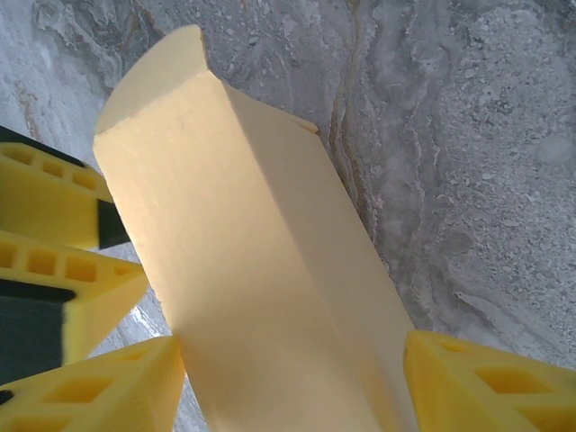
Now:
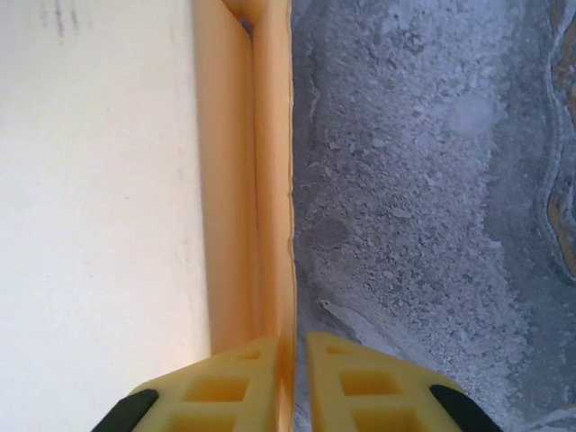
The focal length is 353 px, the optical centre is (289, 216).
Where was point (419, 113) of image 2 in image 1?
[515, 153]
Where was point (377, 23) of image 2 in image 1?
[476, 99]
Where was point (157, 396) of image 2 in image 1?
on the gripper
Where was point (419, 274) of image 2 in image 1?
[532, 266]
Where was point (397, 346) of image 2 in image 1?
[522, 324]
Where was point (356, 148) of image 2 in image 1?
[471, 182]
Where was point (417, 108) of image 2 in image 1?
[513, 150]
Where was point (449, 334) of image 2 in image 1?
[565, 311]
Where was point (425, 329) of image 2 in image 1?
[543, 309]
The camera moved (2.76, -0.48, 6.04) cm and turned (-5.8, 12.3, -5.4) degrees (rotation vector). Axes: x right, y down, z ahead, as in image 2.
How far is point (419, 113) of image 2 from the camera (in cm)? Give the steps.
Same point in image 1: (515, 153)
Lens distortion: small
Without the rotation = (515, 153) rotated by (5.8, -12.3, 5.4) degrees = (429, 140)
Disparity in y = 140 - 113 = 27 px
Pixels from centre = 140 - 216 = -76 px
Depth = (focal length · move down - pixels from centre · move ahead) / disparity = (353 · (-0.48) - (-76) · 6.04) / 27 = (-169.44 - (-459.04)) / 27 = 289.6 / 27 = 10.7 cm
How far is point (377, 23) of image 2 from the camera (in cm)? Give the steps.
Same point in image 1: (476, 99)
Lens distortion: small
Without the rotation = (476, 99) rotated by (5.8, -12.3, 5.4) degrees = (403, 84)
Disparity in y = 84 - 23 = 61 px
Pixels from centre = 84 - 216 = -132 px
Depth = (focal length · move down - pixels from centre · move ahead) / disparity = (353 · (-0.48) - (-132) · 6.04) / 61 = (-169.44 - (-797.28)) / 61 = 627.84 / 61 = 10.3 cm
